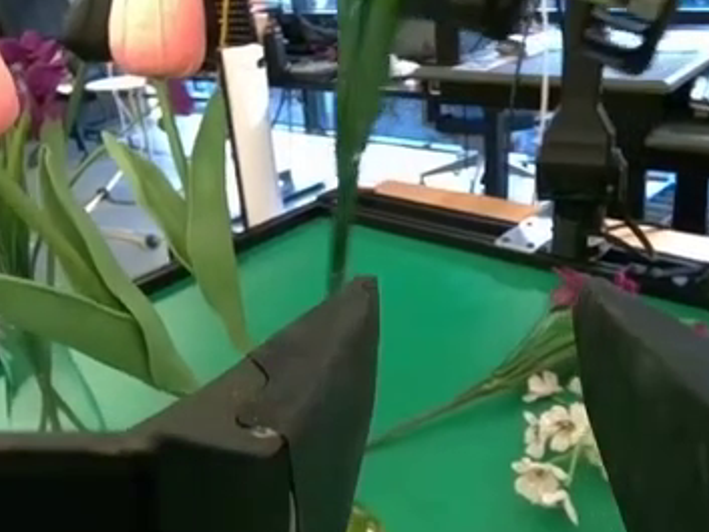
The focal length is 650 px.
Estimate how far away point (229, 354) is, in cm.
61.3
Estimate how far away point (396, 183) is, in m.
1.02
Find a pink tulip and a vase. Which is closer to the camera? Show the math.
Pink tulip: pixel (157, 11), depth ~ 25.1 cm
Vase: pixel (53, 406), depth ~ 42.3 cm
Comparison: 25.1 < 42.3
Closer to the camera: pink tulip
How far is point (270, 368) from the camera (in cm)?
7.4
